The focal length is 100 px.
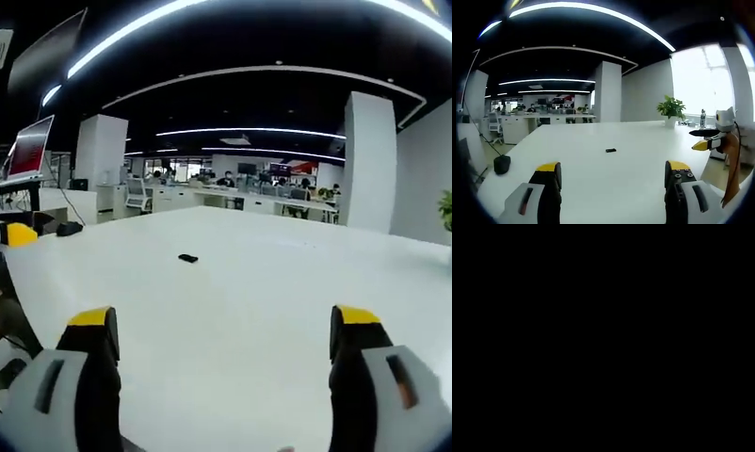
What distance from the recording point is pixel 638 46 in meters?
2.153

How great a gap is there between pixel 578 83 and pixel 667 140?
5.290m

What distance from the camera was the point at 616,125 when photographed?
0.999 m

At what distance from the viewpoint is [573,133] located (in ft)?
2.096

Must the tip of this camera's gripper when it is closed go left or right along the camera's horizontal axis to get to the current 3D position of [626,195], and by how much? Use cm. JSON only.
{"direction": "right", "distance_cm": 3.7}

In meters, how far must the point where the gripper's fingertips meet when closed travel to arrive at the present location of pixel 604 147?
0.309

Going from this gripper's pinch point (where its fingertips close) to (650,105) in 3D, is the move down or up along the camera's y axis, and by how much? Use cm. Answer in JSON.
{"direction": "up", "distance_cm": 40.6}

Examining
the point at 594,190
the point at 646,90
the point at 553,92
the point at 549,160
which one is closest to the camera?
the point at 594,190

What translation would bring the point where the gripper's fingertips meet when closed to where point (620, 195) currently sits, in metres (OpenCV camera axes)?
(0.024, 0.108, 0.030)

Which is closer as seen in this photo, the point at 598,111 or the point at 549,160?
the point at 549,160

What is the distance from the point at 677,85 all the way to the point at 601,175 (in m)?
2.768

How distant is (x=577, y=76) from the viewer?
4.341 meters

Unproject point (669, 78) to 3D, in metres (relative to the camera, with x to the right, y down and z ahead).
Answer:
(1.618, -1.071, 2.198)

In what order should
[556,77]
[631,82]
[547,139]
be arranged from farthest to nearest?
[556,77] > [631,82] > [547,139]

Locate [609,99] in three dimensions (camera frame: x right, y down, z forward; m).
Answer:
(-0.033, -0.583, 3.225)

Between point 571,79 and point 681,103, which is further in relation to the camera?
point 571,79

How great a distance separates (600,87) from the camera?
319.8cm

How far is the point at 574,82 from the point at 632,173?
211.38 inches

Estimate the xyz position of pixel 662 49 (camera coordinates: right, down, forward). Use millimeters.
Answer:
(1505, -1933, 2032)

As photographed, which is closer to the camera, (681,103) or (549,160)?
(549,160)

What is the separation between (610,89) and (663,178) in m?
3.225

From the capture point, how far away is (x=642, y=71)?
308.1cm

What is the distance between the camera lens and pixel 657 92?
8.495 ft

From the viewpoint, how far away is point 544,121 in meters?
2.580

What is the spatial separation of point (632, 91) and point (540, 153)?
3600mm

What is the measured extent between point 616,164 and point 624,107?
3813 millimetres

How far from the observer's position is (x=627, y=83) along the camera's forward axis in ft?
12.437
